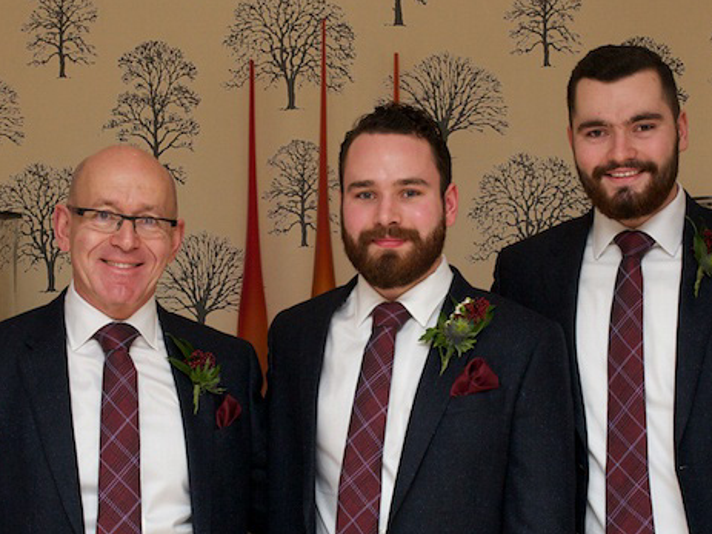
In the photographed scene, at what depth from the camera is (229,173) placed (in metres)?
3.65

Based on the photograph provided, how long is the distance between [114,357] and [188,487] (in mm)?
284

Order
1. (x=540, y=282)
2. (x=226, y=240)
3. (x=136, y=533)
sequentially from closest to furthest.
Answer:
(x=136, y=533), (x=540, y=282), (x=226, y=240)

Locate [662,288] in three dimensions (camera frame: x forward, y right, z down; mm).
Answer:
(2379, 605, 43)

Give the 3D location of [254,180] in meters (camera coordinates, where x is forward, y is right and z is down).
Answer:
(3.55, -0.30, -0.25)

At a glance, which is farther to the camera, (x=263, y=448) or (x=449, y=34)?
(x=449, y=34)

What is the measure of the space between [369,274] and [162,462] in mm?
533

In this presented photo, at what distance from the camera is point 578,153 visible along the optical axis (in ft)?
8.29

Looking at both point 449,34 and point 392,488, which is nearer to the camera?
point 392,488

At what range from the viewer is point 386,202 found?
2.33 metres

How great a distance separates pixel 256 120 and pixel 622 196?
1.54m

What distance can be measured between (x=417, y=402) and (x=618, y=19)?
1907mm

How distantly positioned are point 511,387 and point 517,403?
34mm

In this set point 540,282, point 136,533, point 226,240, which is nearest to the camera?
point 136,533

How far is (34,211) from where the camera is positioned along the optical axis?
11.8 feet

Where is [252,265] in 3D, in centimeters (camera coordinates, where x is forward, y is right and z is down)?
(341, -29, 0)

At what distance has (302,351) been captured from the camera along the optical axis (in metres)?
2.39

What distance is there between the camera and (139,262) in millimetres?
2331

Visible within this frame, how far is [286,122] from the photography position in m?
3.68

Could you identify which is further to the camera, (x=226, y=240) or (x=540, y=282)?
(x=226, y=240)

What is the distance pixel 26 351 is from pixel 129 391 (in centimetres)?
21

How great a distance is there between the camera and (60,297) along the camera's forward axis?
7.92 feet

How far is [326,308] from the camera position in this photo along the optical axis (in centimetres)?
245
